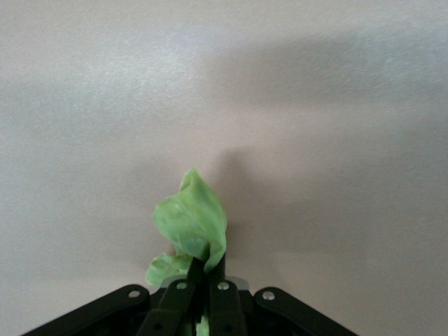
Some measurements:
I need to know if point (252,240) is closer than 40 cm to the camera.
Yes
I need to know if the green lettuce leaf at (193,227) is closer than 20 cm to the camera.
Yes
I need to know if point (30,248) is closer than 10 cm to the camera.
No
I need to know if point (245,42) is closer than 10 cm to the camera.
No
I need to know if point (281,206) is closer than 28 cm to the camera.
Yes
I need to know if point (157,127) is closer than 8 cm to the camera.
No
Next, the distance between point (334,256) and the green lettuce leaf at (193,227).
10.4 cm
